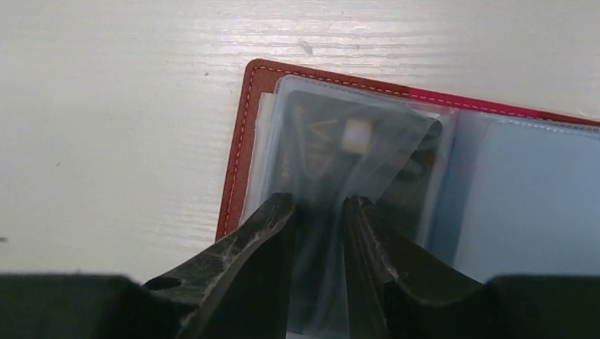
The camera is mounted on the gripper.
**Question:** Compute the depth of point (x=244, y=69) in camera coordinates.
**Answer:** 6.2 inches

**Question:** Is point (x=468, y=16) or is point (x=185, y=135) the farther one from the camera?
**Answer:** point (x=185, y=135)

**Question:** Where along the depth axis is point (x=52, y=160), counting from the camera?
**Answer:** 7.0 inches

**Question:** Estimate the distance between the camera and point (x=30, y=166).
**Answer:** 7.1 inches

**Question:** From this vantage point, how far off is point (x=273, y=82)?
**Answer:** 6.2 inches

**Question:** depth of point (x=238, y=45)
**Answer:** 6.2 inches

